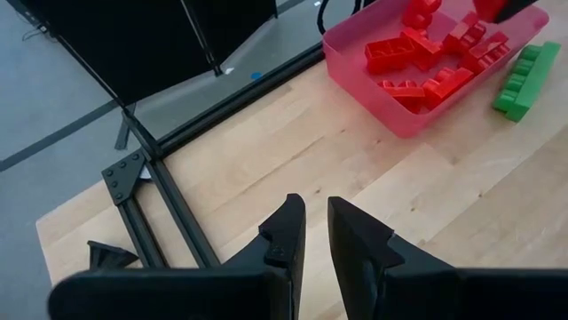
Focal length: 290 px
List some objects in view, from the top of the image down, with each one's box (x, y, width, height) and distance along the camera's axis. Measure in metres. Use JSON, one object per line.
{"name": "pink plastic bin", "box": [323, 0, 225, 138], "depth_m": 0.454}
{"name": "red toy block", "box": [443, 12, 43, 42], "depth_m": 0.423}
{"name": "red toy block", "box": [401, 28, 42, 43], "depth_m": 0.421}
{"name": "red toy block", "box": [459, 32, 51, 43], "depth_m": 0.408}
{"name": "red toy block", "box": [365, 38, 50, 36], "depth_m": 0.420}
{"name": "green toy block", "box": [493, 42, 68, 80], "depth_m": 0.387}
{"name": "black metal frame", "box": [102, 43, 222, 225], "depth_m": 0.407}
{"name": "red toy block", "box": [422, 68, 52, 42], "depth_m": 0.390}
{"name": "red toy block", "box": [378, 80, 47, 34], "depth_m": 0.386}

